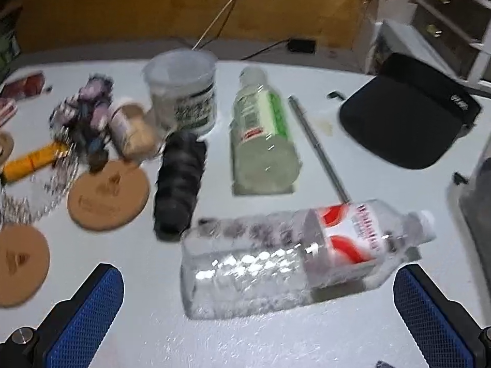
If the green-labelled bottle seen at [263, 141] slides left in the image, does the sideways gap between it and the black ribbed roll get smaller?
Yes

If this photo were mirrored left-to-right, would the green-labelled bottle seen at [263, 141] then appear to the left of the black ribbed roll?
Yes

